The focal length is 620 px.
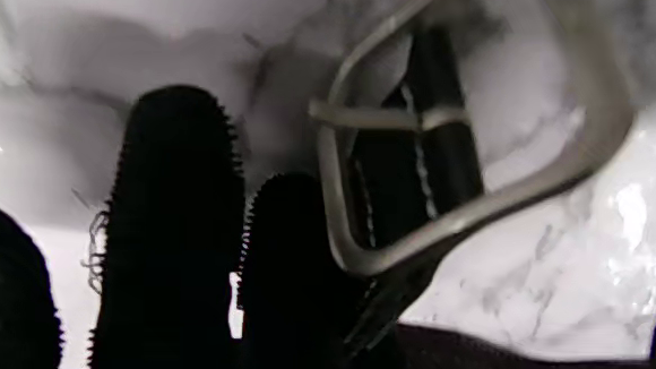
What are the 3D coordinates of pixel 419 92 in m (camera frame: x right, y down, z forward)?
(0.013, -0.013, 0.098)

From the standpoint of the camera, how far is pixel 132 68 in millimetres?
103

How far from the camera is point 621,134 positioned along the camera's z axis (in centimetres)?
13.6

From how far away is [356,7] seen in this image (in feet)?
0.333

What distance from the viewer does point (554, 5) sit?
108 mm

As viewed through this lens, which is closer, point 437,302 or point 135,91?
point 135,91

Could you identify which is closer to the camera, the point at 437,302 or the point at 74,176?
the point at 74,176

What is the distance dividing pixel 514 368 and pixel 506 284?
0.044 metres

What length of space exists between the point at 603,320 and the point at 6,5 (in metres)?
0.206

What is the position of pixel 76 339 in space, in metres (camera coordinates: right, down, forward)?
(-0.075, 0.046, 0.174)

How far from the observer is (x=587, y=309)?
21.0 centimetres

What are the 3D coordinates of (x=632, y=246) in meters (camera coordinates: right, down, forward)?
(0.084, 0.018, 0.178)

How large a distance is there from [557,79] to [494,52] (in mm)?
16

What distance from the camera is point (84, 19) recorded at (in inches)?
3.72

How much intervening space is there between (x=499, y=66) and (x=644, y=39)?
0.083 feet

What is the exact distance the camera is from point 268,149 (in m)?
0.120

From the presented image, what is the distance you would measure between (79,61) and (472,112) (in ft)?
0.237

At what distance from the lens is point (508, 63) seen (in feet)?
0.380

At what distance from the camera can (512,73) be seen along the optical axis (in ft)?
0.388
